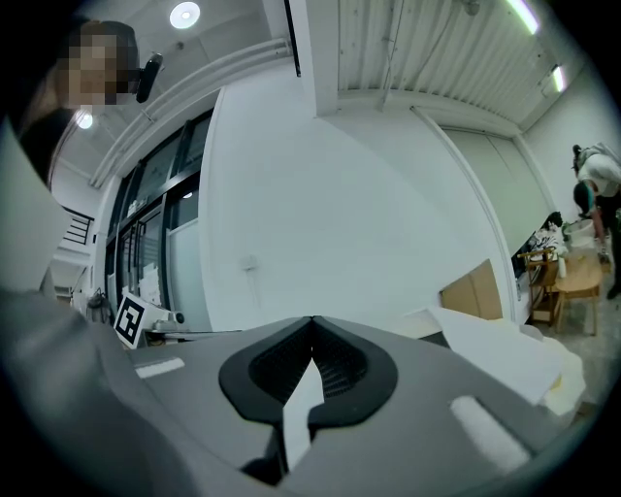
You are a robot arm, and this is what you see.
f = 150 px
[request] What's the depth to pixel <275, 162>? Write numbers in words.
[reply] one hundred one centimetres
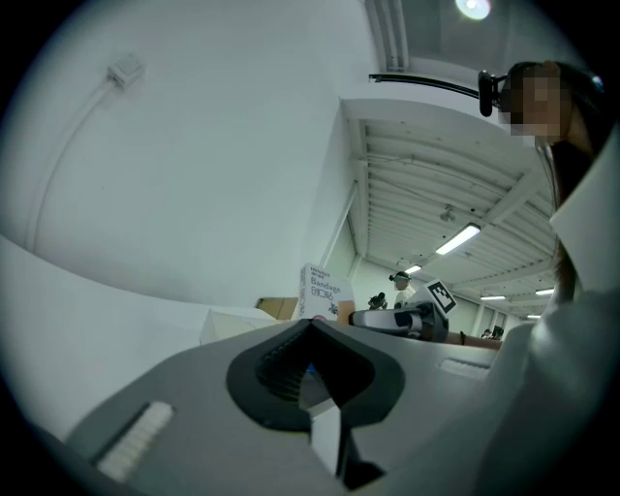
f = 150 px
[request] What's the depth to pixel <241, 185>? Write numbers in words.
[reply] fifty-seven centimetres
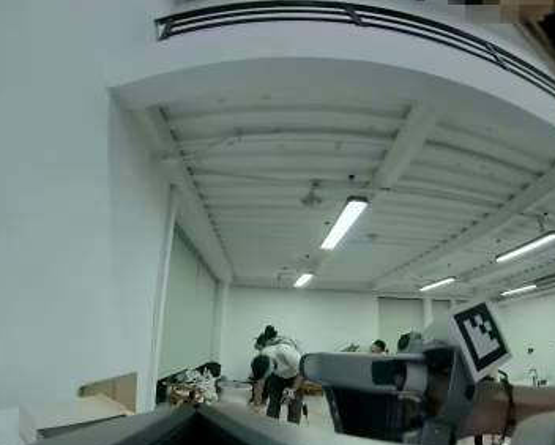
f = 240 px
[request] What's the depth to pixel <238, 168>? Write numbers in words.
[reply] two hundred thirty-nine centimetres
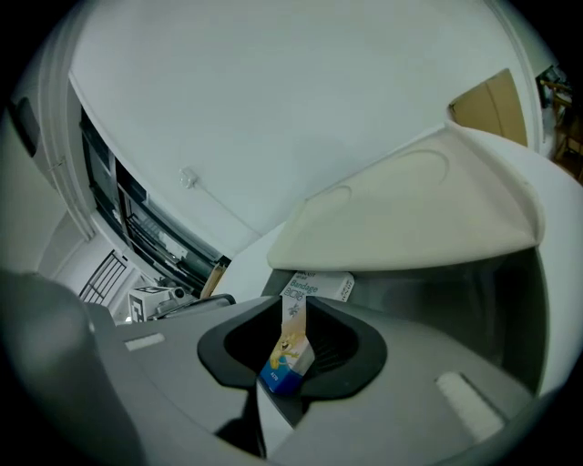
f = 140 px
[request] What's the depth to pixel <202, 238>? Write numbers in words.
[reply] eighty-six centimetres
